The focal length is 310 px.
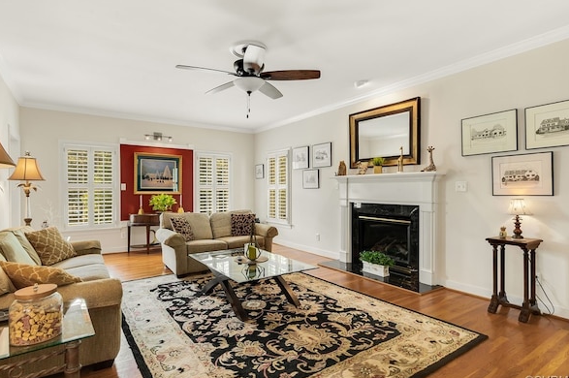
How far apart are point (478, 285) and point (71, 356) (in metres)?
3.96

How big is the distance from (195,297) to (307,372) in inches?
71.8

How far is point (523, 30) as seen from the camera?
3053mm

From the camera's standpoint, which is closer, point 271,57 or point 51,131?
point 271,57

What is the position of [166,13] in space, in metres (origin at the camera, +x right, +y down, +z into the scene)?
(-1.00, -1.48, 2.60)

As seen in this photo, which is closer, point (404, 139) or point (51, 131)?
point (404, 139)

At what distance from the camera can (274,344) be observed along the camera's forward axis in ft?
8.22

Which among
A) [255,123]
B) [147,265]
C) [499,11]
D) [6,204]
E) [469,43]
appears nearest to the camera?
[499,11]

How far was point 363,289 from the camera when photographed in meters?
3.91

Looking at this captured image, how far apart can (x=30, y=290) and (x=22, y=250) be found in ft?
5.17

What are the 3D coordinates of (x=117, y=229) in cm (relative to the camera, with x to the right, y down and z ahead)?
(-327, 79, 608)

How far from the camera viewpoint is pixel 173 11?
8.45 ft

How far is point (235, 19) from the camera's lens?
271cm

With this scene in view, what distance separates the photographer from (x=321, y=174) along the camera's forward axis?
5.89m

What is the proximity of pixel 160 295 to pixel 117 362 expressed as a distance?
1.36 meters

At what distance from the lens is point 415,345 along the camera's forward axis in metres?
2.53

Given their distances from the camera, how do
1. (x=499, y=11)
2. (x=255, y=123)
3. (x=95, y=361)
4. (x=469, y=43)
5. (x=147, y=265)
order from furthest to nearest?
(x=255, y=123)
(x=147, y=265)
(x=469, y=43)
(x=499, y=11)
(x=95, y=361)

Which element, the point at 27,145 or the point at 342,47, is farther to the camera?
the point at 27,145

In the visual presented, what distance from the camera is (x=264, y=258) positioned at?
3633 mm

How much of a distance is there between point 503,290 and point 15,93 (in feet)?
22.9

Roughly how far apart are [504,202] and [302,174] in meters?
3.49

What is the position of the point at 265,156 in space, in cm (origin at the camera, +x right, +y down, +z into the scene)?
(-47, -77, 749)

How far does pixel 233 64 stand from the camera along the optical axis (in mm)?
3694
